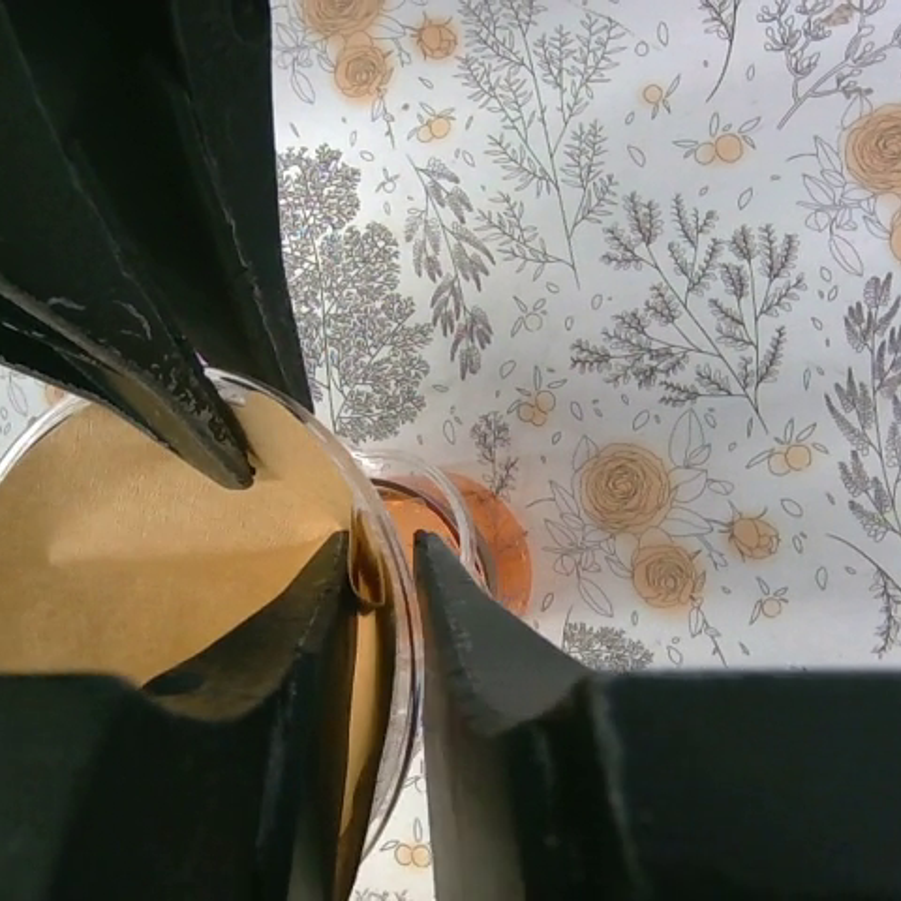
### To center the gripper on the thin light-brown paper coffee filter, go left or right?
Left

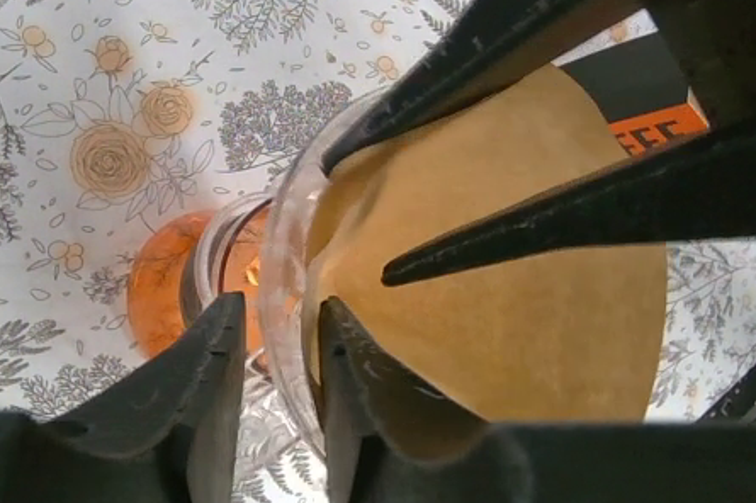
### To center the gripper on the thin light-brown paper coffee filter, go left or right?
Right

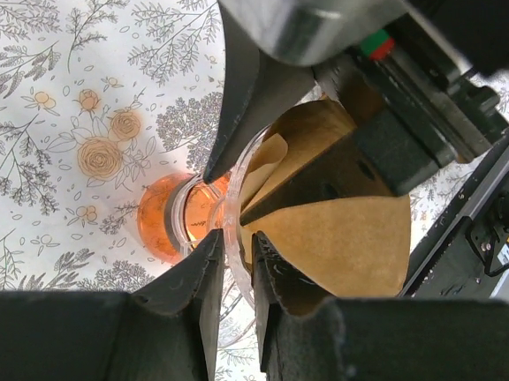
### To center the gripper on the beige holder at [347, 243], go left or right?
Right

